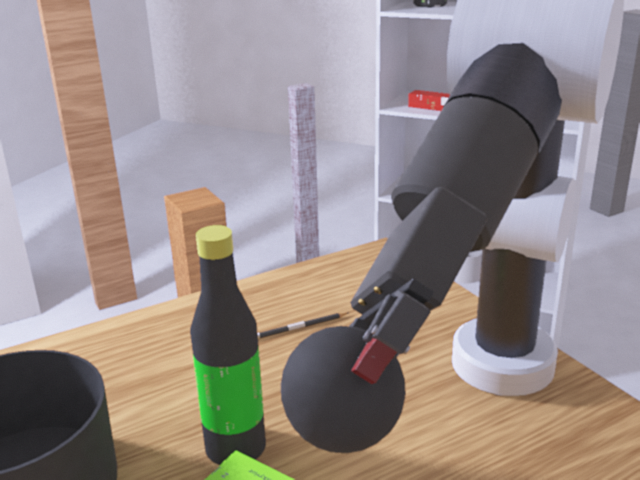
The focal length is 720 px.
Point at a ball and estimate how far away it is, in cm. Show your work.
Location: (339, 393)
Endpoints: (295, 349), (388, 433)
Size in pixels = √((388 − 295)² + (433 − 349)²) = 125 px
Real size ≈ 6.4 cm
Distance = focal length × real size / size in pixels = 720 × 6.4 / 125 = 36.9 cm
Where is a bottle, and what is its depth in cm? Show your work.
Location: (226, 354)
Endpoints: (192, 347), (257, 340)
Size in pixels = √((257 − 192)² + (347 − 340)²) = 65 px
Real size ≈ 5.7 cm
Distance = focal length × real size / size in pixels = 720 × 5.7 / 65 = 63.1 cm
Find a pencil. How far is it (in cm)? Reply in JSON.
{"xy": [300, 325], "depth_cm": 88.3}
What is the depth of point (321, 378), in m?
0.354
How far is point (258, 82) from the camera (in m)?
4.188
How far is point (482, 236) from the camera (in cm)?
40.4
